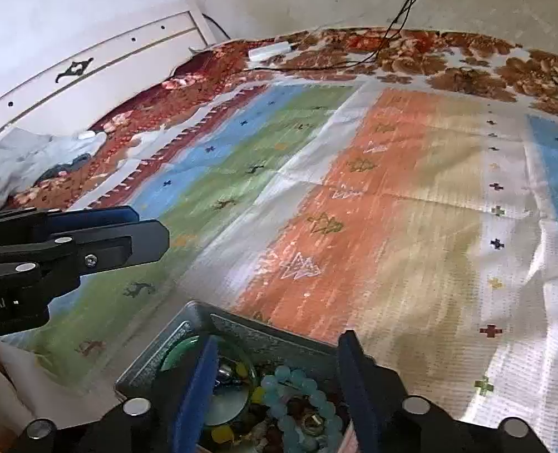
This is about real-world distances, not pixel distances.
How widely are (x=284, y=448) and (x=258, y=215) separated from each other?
275 mm

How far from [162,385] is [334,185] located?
0.385 metres

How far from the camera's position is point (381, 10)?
2.991 feet

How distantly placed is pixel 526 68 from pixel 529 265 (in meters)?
0.749

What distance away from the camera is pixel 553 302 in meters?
0.237

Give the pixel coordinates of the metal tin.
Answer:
(167,358)

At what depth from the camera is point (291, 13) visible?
1.066 meters

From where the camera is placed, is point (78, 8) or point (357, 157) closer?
point (357, 157)

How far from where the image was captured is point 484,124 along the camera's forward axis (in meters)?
0.524

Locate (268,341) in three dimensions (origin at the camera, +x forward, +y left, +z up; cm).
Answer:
(21.6, 0.7, -7.5)

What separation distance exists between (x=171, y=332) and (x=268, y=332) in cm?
7.0

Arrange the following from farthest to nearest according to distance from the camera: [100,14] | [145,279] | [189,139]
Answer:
[100,14] > [189,139] > [145,279]

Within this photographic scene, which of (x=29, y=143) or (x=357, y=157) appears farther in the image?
(x=29, y=143)

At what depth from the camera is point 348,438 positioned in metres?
0.140

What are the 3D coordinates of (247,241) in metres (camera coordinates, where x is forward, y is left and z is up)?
(0.378, 0.035, -0.016)

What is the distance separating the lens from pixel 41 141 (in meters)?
0.741

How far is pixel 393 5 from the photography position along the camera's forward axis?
87.8 centimetres

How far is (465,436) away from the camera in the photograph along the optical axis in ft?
0.198
